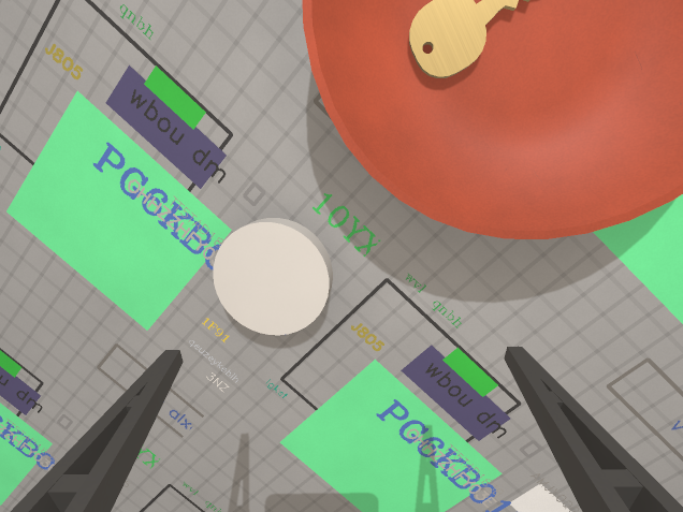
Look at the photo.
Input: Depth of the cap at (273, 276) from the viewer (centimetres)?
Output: roughly 16.4 centimetres
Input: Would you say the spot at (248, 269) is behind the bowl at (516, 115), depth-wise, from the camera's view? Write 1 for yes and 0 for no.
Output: 1
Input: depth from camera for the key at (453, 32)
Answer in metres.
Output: roughly 0.133 metres
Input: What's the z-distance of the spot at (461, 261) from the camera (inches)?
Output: roughly 6.4 inches
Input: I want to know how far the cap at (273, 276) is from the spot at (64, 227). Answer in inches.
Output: roughly 4.3 inches
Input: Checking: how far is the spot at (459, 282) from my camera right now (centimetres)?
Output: roughly 16.6 centimetres
